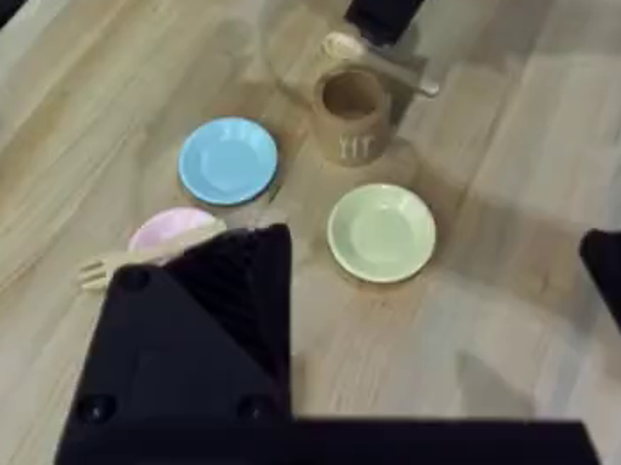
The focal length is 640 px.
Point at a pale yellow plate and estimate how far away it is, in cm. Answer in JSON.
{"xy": [381, 220], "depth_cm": 48.9}
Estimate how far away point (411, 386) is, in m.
0.438
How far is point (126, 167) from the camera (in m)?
0.529
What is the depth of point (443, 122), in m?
0.530
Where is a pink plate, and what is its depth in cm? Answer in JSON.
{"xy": [177, 220], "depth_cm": 49.4}
